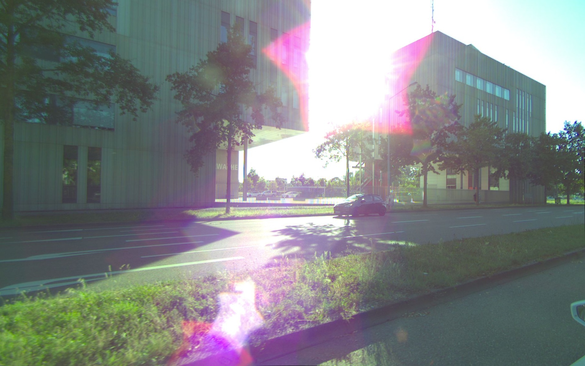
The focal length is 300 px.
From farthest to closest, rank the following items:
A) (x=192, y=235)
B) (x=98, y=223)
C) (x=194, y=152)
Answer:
(x=194, y=152) → (x=98, y=223) → (x=192, y=235)

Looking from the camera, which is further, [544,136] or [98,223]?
[544,136]

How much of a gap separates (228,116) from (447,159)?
87.1ft

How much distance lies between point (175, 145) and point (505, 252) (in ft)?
73.4

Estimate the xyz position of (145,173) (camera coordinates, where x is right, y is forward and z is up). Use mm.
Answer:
(-11038, 22181, 818)

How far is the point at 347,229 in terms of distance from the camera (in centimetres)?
1090

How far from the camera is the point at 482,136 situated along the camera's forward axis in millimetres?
31877

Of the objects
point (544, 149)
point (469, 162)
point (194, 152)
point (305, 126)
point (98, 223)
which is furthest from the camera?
point (544, 149)

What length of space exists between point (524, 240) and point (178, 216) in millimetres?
14495

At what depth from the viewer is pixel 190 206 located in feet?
73.2

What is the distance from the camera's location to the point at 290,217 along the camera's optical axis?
17.1 m

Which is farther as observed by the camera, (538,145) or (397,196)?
(538,145)

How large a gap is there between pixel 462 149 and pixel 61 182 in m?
38.3

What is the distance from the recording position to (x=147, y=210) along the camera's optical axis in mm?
18299

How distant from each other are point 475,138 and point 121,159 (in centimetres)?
3459

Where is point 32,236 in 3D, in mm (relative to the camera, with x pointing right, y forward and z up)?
(-8062, 9213, -1523)

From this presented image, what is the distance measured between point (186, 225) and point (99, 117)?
13.5 metres

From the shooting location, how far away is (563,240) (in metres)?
7.25

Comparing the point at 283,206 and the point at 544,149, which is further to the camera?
the point at 544,149

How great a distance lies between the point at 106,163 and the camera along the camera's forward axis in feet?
68.4

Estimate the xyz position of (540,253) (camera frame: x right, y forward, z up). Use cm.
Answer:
(497, 607, -132)

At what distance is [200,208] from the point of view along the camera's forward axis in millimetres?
19948

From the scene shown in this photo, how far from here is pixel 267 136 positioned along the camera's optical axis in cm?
3445
